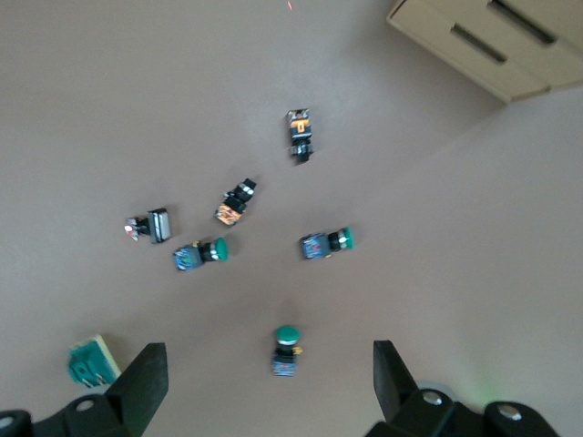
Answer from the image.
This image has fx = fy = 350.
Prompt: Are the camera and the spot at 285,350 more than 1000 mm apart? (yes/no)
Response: No

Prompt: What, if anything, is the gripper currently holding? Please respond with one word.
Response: Nothing

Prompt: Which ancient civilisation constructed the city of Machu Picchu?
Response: The Inca civilisation

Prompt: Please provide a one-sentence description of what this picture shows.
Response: Several small, multicoloured figure-like objects are scattered on a plain greyish surface, with a teal object at the lower left, a beige object with dark slots at the upper right, and black gripper parts along the bottom edge.

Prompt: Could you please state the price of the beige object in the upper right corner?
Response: Its price cannot be determined from the photo.

